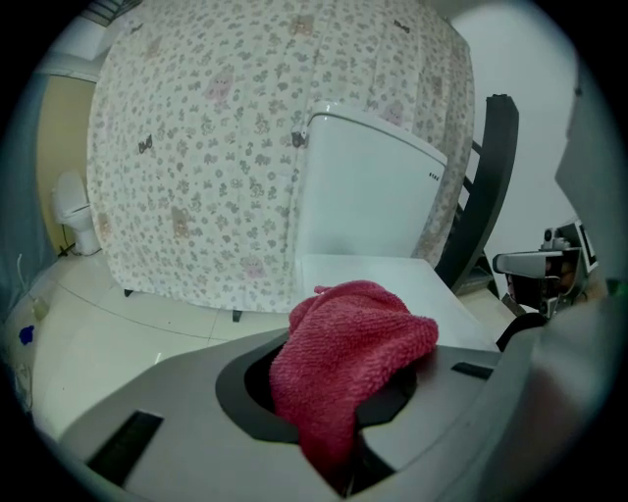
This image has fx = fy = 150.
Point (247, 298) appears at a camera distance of 613 millimeters.
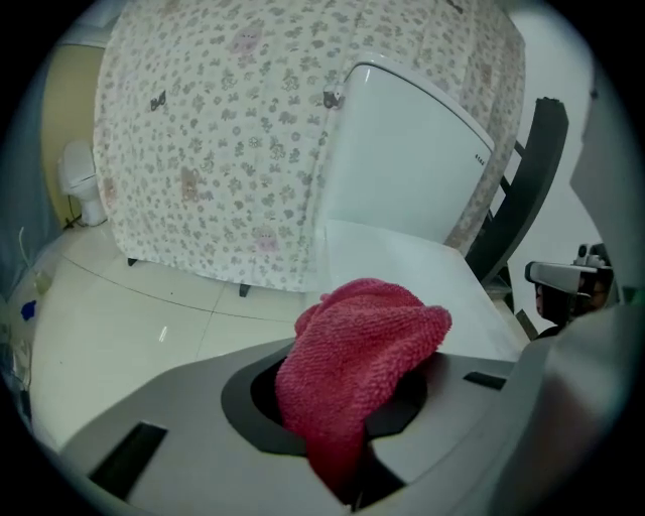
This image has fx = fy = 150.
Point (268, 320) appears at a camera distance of 527 millimeters.
